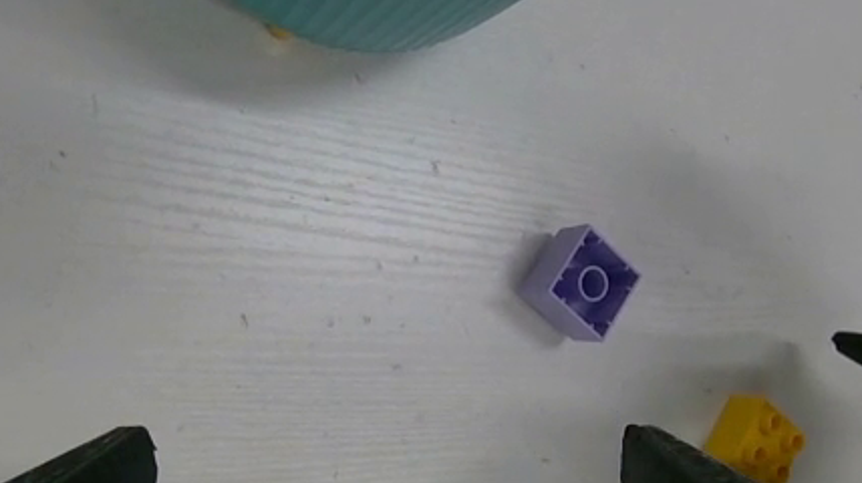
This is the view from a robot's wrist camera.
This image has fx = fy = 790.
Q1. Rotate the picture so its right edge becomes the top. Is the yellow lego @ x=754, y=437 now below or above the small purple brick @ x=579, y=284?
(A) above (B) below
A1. A

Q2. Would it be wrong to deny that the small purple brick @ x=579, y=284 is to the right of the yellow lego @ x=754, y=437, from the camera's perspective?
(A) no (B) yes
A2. A

